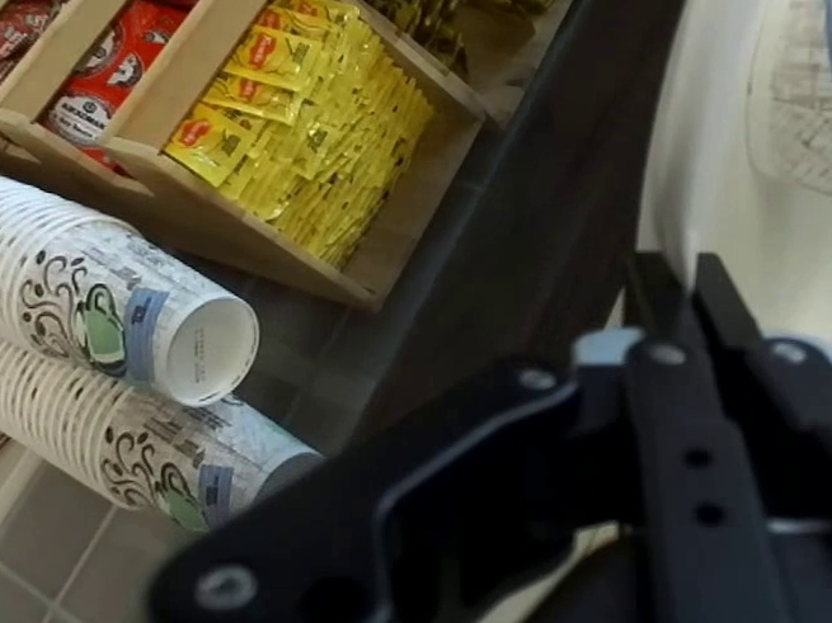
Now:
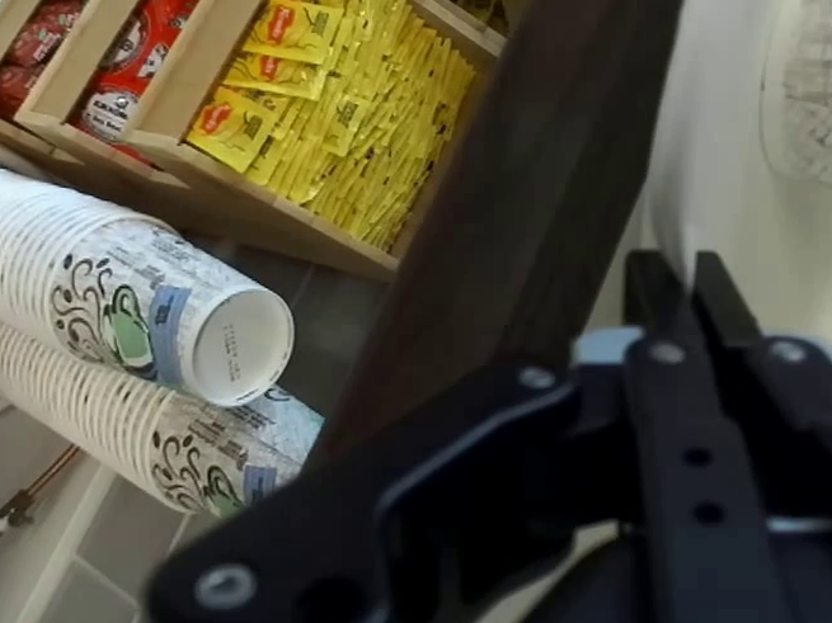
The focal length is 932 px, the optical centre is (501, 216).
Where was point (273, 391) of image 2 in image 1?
[230, 395]
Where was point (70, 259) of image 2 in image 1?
[43, 255]
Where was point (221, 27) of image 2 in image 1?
[205, 47]
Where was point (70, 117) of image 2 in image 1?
[39, 116]
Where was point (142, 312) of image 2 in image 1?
[118, 311]
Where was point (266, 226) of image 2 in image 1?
[218, 238]
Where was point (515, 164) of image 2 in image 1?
[533, 207]
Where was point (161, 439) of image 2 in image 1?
[115, 435]
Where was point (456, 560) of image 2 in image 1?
on the gripper
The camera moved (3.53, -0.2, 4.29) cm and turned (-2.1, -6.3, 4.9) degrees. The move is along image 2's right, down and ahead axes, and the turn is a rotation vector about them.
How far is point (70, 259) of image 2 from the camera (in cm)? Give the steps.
In image 1: (43, 255)
Lens distortion: small
With the camera's turn undone = (43, 255) rotated by (2.1, 6.3, -4.9) degrees = (168, 253)
Parallax in x = 168 - 70 = 98 px
Pixels from centre = 168 - 501 = -333 px
Depth = (focal length × move right - pixels from centre × move ahead) / parallax = (932 × 3.53 - (-333) × 4.29) / 98 = (3289.96 - (-1428.57)) / 98 = 4718.53 / 98 = 48.1 cm
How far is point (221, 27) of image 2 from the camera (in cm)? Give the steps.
In image 1: (205, 47)
Lens distortion: small
With the camera's turn undone = (205, 47) rotated by (2.1, 6.3, -4.9) degrees = (298, 38)
Parallax in x = 298 - 221 = 77 px
Pixels from centre = 298 - 501 = -203 px
Depth = (focal length × move right - pixels from centre × move ahead) / parallax = (932 × 3.53 - (-203) × 4.29) / 77 = (3289.96 - (-870.87)) / 77 = 4160.83 / 77 = 54.0 cm
